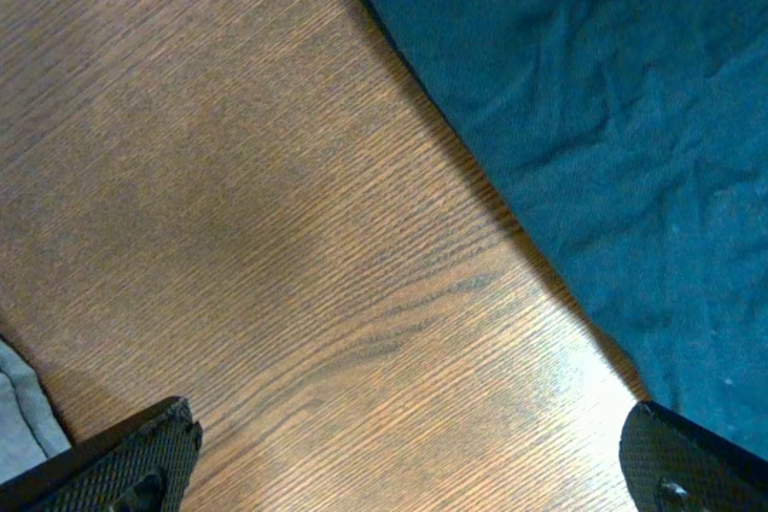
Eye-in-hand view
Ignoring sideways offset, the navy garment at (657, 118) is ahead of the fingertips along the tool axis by 4.7 in.
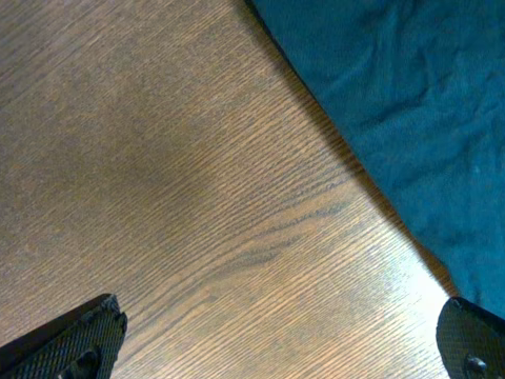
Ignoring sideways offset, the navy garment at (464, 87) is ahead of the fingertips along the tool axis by 4.7 in.
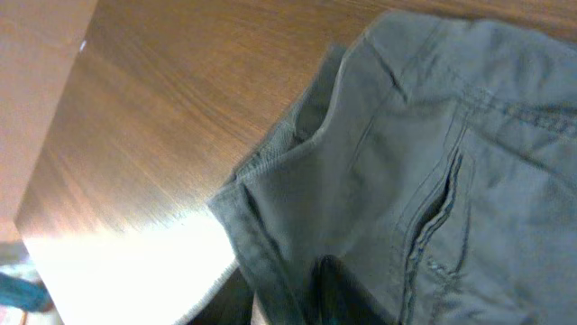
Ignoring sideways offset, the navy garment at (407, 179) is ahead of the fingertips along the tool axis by 5.2 in.
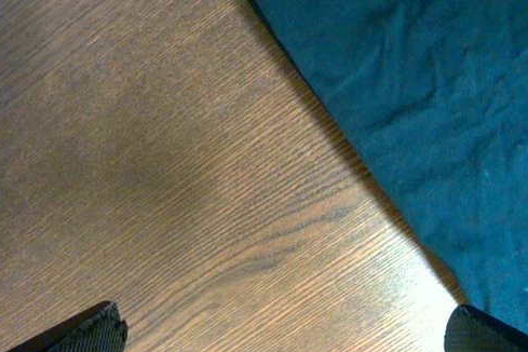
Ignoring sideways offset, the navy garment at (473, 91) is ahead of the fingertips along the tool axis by 4.7 in.
